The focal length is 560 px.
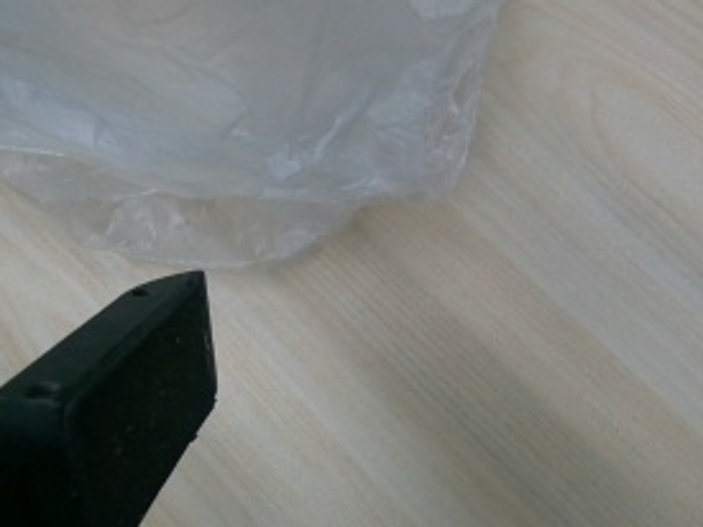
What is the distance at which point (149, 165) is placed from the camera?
8.14 inches

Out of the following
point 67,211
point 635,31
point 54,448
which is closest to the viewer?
point 54,448

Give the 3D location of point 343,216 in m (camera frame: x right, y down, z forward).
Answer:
(-0.002, -0.017, 0.195)

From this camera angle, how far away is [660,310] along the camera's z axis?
169 millimetres

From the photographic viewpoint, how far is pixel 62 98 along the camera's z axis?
22.1 centimetres

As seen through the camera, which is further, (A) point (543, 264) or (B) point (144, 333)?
(A) point (543, 264)

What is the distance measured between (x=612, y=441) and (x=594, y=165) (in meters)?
0.091

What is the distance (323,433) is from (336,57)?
135mm

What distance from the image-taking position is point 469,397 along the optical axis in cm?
17.4

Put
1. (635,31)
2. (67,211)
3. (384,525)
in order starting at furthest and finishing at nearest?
(67,211) > (635,31) > (384,525)

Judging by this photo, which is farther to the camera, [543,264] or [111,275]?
[111,275]

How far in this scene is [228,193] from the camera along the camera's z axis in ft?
0.644

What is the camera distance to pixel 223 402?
18.8 cm

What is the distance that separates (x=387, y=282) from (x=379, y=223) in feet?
0.069

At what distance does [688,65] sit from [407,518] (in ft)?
0.598

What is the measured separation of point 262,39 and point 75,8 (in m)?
0.077

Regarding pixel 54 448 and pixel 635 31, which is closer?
pixel 54 448

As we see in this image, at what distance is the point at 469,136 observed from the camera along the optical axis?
0.636 feet

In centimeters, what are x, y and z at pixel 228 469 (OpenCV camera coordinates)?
(-3.9, 6.6, 18.3)

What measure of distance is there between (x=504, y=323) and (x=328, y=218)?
0.070 metres

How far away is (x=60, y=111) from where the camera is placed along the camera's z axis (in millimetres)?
219

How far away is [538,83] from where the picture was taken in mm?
194

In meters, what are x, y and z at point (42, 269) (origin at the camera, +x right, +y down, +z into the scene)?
(-0.110, 0.002, 0.211)
